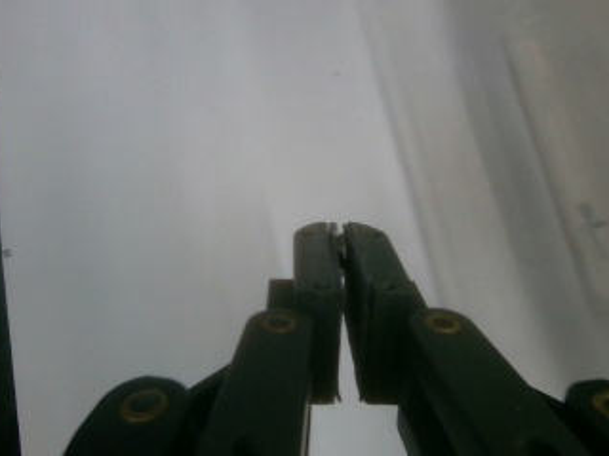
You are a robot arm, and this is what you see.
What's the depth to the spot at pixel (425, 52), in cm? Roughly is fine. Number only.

18

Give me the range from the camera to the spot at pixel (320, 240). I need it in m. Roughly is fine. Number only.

0.09

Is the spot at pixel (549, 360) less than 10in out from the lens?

Yes.

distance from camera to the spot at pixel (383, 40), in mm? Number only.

183

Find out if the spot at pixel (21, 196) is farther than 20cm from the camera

No.

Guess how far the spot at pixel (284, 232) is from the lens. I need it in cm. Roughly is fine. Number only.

16

